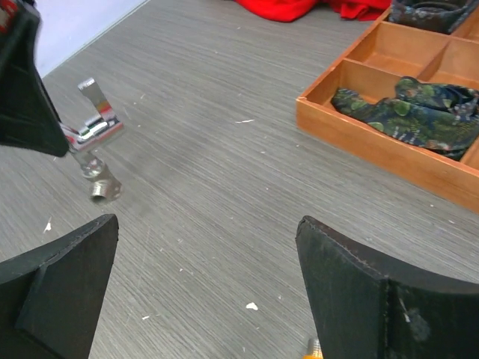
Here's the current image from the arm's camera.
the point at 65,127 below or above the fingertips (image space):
above
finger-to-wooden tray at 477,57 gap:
406 mm
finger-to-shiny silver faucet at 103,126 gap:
191 mm
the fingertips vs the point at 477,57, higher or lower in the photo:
lower
